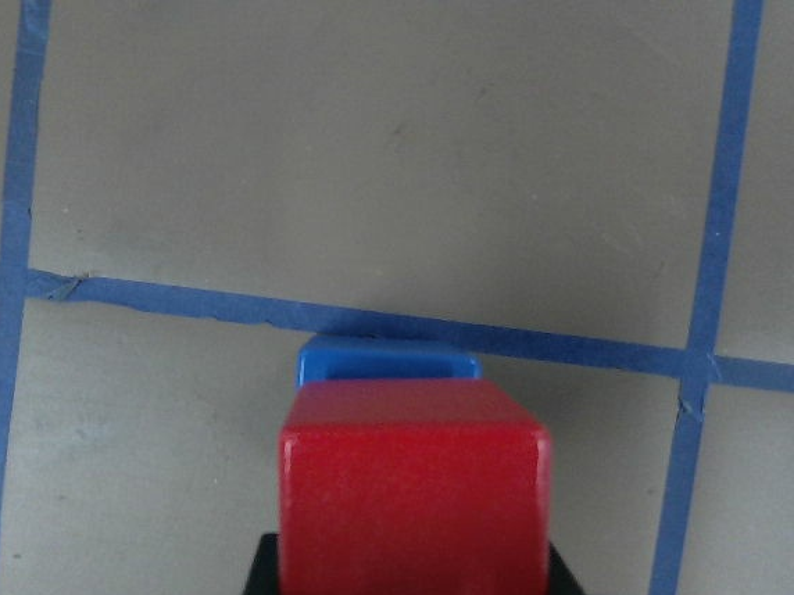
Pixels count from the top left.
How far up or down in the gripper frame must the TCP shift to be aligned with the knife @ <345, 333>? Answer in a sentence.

I can't answer that: there isn't a knife in the photo.

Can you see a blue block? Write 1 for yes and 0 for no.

1

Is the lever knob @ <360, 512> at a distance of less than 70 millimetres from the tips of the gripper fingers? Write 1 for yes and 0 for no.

I can't find the lever knob in this picture.

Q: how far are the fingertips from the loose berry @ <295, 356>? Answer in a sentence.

The camera can't see the loose berry from here.

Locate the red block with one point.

<412, 513>

